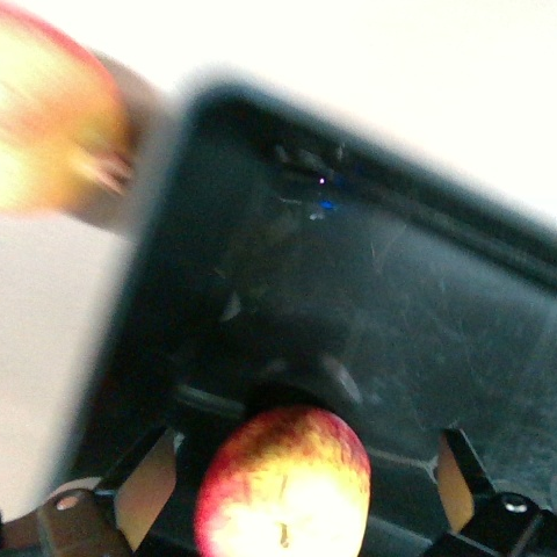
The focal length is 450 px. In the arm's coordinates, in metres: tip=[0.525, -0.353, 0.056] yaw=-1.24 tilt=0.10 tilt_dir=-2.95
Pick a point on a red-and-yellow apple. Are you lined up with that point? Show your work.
Red-and-yellow apple: pixel (284, 487)
Going straight down, the gripper lands at: (309, 430)
Offset right in the image: about -0.008 m
Offset up in the image: about -0.012 m
Image right, in the arm's axes = (cos(yaw), sin(yaw)) = (cos(-1.24), sin(-1.24)) = (0.325, -0.946)
Image up, in the arm's axes = (-sin(yaw), cos(yaw)) = (0.946, 0.325)
Move = offset right * image right + offset up * image up = -0.008 * (0.325, -0.946) + (-0.012) * (0.946, 0.325) = (-0.014, 0.004) m
Target = tip + move = (0.525, -0.353) + (-0.014, 0.004) = (0.511, -0.349) m
Distance to move = sqrt((-0.014)^2 + 0.004^2) = 0.015 m
Lined up (within 0.02 m)? 0.015 < 0.02, so yes
